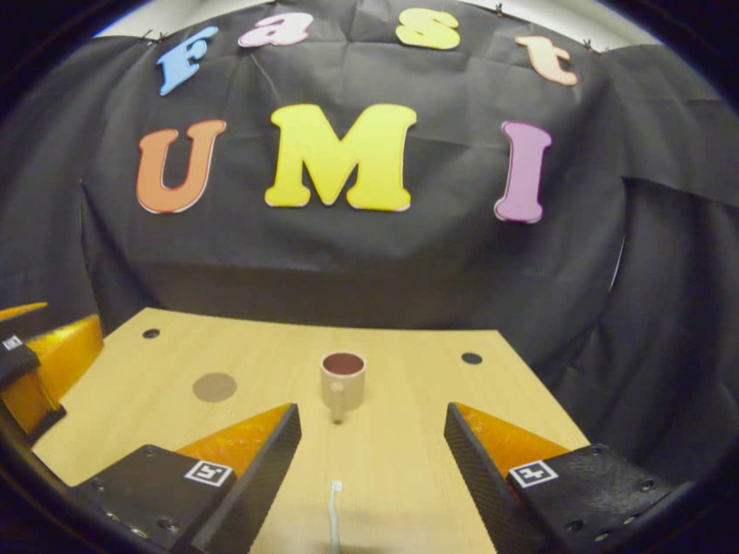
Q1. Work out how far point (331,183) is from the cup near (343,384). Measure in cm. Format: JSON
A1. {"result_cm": 50.2}

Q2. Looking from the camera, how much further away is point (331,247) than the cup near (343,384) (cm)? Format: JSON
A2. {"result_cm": 26.1}

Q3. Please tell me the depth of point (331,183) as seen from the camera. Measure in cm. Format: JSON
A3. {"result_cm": 63.6}

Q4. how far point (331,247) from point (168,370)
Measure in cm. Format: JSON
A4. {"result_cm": 51.1}

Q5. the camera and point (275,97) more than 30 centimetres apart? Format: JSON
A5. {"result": true}

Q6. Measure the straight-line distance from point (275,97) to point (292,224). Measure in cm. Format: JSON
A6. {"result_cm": 41.0}

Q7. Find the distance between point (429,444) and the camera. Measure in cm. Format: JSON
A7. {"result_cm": 36.5}

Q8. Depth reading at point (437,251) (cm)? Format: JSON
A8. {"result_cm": 67.5}

